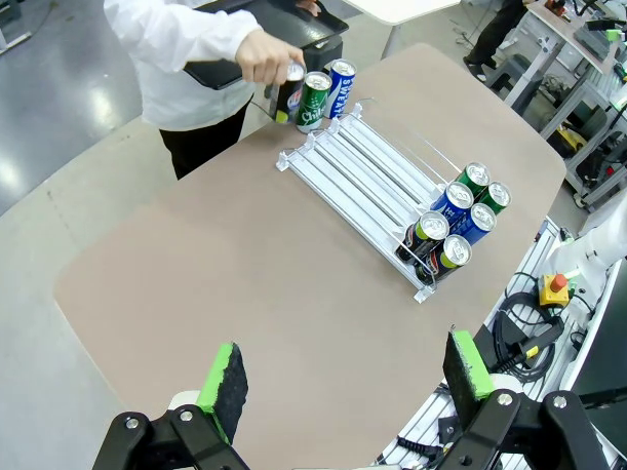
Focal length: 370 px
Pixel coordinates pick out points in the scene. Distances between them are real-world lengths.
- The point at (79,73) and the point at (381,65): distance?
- 2111 mm
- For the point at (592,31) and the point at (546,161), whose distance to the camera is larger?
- The point at (592,31)
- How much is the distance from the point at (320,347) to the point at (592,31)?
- 2178 mm
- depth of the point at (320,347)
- 588 mm
